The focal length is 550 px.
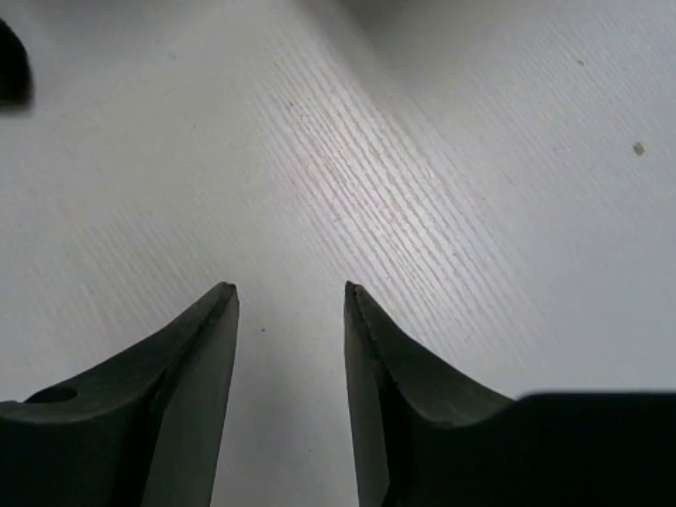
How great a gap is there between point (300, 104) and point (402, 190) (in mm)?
71

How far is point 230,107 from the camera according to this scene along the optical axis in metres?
0.293

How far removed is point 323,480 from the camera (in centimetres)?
28.5

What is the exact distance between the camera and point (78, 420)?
0.055 m

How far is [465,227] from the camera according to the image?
293 millimetres

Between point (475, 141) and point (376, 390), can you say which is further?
point (475, 141)

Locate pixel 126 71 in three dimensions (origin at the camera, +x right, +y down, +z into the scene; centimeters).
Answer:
(-11.6, -10.0, 29.3)

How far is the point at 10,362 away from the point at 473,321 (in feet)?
0.803

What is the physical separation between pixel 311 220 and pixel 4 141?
0.569 ft

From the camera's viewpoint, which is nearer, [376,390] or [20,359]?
[376,390]

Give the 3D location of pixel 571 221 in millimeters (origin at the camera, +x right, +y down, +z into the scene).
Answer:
(122, -17, 295)

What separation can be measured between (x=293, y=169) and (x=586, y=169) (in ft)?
0.510

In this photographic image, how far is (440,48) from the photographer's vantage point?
0.975ft

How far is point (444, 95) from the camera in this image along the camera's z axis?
0.296 meters

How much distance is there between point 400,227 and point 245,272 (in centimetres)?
8.5

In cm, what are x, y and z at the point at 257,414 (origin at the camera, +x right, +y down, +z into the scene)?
(-4.2, 8.3, 28.6)

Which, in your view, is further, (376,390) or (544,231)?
(544,231)

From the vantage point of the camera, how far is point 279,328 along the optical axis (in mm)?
288

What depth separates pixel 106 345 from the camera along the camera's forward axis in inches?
11.24

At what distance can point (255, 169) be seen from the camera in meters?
0.292

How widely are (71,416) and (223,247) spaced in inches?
9.16
